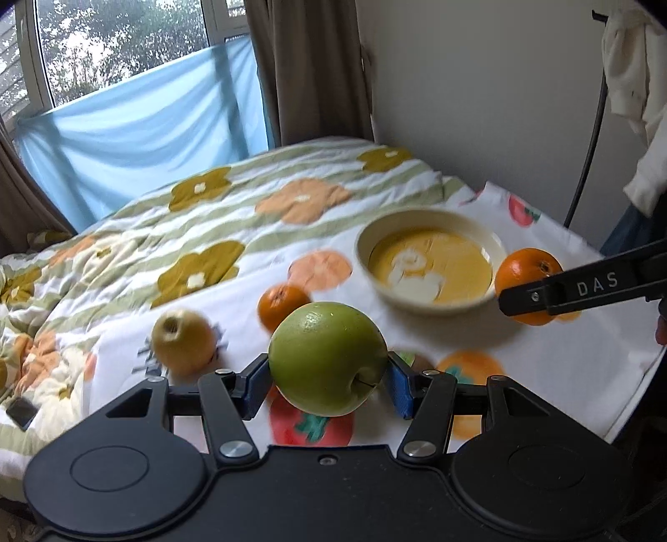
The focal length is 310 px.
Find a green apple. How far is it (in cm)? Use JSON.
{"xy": [327, 352], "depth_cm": 11.9}
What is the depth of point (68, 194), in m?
1.122
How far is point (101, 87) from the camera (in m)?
0.926
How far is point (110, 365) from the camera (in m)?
0.321
